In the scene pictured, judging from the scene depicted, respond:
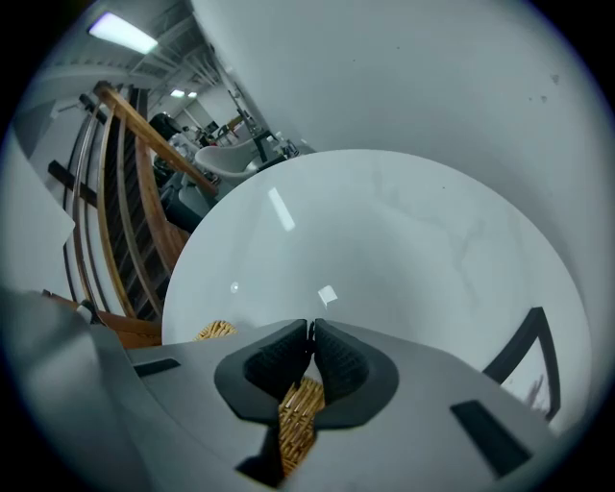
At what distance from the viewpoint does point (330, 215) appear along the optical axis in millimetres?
166

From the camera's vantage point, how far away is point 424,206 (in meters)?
0.13

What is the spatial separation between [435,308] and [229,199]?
0.36 metres

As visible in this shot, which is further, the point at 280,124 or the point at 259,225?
the point at 280,124

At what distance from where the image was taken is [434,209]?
0.405ft

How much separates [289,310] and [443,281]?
145mm

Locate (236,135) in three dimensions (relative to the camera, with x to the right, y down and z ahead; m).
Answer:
(-2.080, -3.215, 3.276)

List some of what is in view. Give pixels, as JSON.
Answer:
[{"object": "lid", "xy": [298, 419]}]

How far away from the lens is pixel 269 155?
0.91 metres

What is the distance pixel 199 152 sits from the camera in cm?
56.3

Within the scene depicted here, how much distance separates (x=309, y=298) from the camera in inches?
5.39

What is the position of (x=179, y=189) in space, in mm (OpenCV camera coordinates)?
(-1481, -671, 1255)

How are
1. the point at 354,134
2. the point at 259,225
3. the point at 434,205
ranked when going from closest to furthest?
the point at 434,205 < the point at 259,225 < the point at 354,134

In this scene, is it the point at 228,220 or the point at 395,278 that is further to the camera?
the point at 228,220

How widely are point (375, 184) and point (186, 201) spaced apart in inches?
77.40

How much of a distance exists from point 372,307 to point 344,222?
0.298 feet

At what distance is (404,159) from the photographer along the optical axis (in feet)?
0.53

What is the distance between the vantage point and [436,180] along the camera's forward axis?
0.13 m
